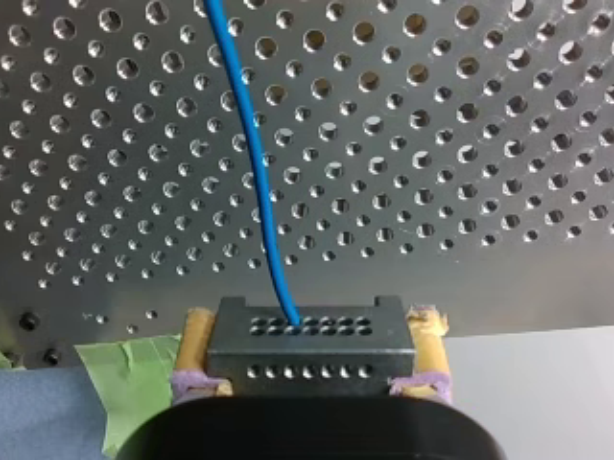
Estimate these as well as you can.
[INFO] Distance (pixel (148, 158), the black connector seen at (307, 349)): 0.196 m
[INFO] the black connector seen at (307, 349) z-depth: 0.096 m
[INFO] line length the perforated table seen at (492, 144) to pixel (127, 25): 0.162 m
[INFO] farther from lens, pixel (545, 365) or the perforated table seen at (492, 144): Pixel (545, 365)
[INFO] pixel (148, 158) distance to camera: 0.269 m
